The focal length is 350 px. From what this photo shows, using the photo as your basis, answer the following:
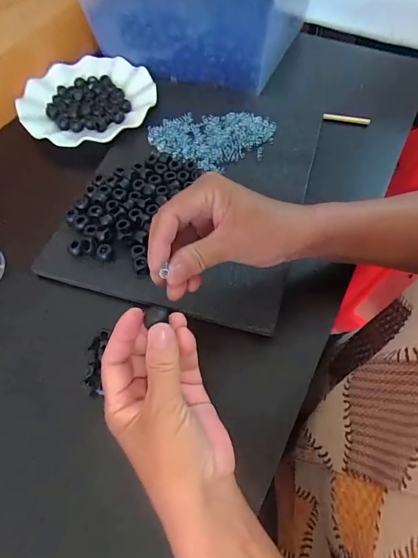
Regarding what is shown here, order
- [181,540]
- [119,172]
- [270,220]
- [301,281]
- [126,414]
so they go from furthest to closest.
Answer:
[119,172] → [301,281] → [270,220] → [126,414] → [181,540]

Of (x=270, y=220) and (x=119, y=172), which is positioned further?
(x=119, y=172)

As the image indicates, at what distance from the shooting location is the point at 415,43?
2.699ft

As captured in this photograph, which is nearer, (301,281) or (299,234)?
(299,234)

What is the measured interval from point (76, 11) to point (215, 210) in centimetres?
44.3

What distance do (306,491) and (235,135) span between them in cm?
39.8

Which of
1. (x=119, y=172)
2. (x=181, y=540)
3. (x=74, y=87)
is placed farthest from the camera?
(x=74, y=87)

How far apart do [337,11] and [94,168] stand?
62.6 cm

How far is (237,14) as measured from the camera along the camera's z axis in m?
0.403

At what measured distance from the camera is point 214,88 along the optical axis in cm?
49.2

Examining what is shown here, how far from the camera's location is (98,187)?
397 mm

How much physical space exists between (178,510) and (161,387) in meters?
0.068

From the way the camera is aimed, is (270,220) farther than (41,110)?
No

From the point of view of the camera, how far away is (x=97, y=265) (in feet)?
1.166

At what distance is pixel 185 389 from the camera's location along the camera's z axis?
0.834 ft

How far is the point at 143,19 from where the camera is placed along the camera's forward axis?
464 millimetres

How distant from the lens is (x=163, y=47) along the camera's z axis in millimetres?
490

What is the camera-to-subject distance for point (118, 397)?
0.235m

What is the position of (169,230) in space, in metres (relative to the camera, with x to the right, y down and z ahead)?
(-0.028, -0.033, 0.242)

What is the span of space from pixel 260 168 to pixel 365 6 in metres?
0.580

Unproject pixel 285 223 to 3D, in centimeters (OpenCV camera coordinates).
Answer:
(5.7, -4.0, 25.7)

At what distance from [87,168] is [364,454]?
45.4cm

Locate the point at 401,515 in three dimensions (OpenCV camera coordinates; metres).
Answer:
(0.097, 0.119, 0.176)
